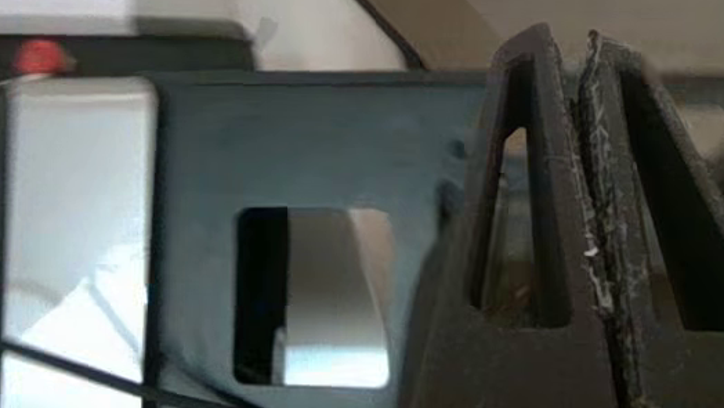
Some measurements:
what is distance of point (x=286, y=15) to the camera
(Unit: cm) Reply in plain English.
From where the picture was taken, point (x=286, y=15) is about 57.3 cm away.
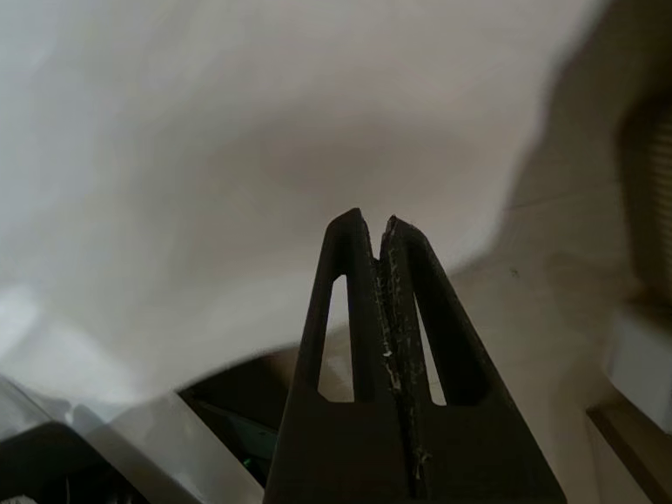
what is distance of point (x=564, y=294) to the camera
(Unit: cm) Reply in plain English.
From where the picture was taken, point (x=564, y=294) is about 76.6 cm away.
